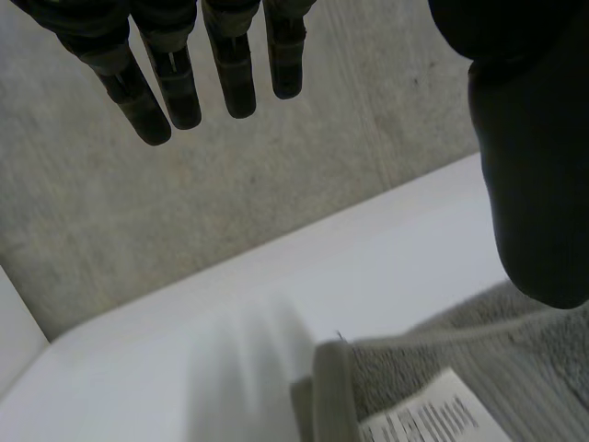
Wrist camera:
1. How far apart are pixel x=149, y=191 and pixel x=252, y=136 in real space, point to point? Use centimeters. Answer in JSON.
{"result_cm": 17.1}
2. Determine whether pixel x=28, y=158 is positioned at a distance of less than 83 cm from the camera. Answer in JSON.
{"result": true}
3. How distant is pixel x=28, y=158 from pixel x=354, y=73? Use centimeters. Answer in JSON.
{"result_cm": 48.0}
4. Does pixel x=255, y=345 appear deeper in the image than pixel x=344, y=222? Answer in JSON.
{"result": false}
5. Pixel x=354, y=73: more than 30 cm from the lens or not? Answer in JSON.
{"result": true}
